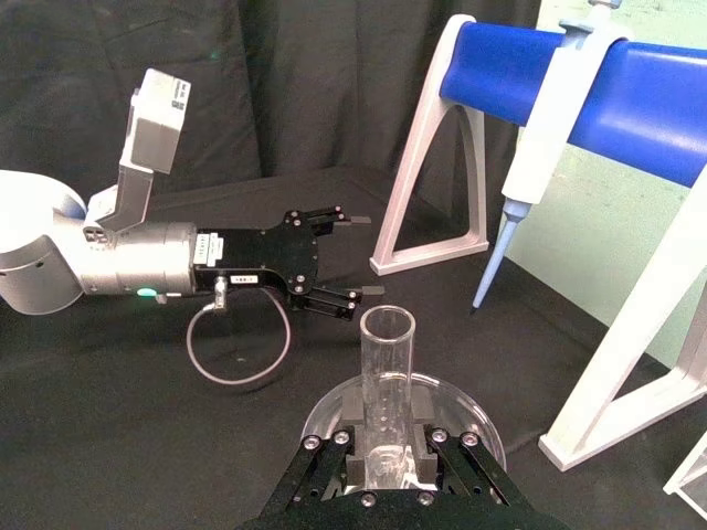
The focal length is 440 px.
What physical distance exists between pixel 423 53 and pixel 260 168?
34.2 cm

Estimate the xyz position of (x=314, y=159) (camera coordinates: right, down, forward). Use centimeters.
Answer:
(-7.1, -19.5, 79.9)

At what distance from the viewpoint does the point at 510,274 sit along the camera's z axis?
1.770 feet

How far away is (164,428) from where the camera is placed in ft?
1.119

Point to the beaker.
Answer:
(477, 425)

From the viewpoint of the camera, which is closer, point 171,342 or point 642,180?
point 171,342

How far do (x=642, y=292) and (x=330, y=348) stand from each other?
26.1 centimetres

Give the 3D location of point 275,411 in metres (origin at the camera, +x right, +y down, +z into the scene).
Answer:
(-0.064, 0.120, 0.358)

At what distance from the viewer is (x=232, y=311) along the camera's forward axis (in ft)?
1.501

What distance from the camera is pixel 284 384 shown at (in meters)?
0.380

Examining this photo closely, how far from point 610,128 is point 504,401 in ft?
0.759

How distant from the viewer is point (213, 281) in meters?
0.338

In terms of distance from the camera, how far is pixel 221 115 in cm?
67.7

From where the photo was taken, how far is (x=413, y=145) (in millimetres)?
460

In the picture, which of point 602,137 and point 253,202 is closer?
point 602,137

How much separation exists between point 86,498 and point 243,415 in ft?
0.381

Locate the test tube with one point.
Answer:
[388,359]

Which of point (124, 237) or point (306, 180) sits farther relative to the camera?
point (306, 180)

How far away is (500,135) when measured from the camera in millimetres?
808
